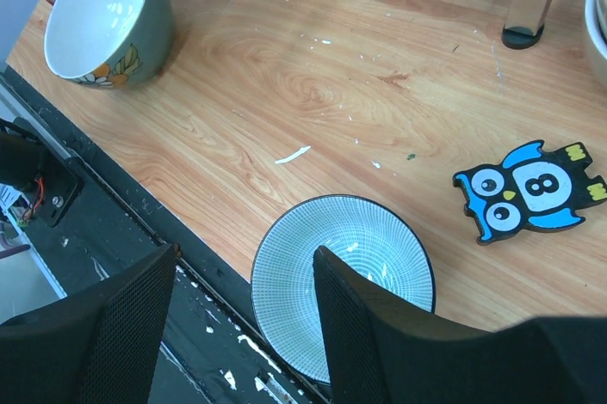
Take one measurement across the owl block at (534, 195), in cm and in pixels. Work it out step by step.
Actual size ≈ 5.2 cm
Opposite edges: (515, 150), (550, 230)
Size in pixels = √((550 − 515)² + (230 − 150)²) = 87 px
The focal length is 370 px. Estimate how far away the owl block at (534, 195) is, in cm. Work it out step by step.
Depth = focal length × actual size / size in pixels = 370 × 5.2 / 87 = 22.1 cm
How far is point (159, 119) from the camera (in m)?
0.405
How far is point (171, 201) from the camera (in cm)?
37.3
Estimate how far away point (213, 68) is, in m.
0.384
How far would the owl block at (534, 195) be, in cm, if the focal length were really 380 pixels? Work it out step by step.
Depth = focal length × actual size / size in pixels = 380 × 5.2 / 87 = 22.7 cm
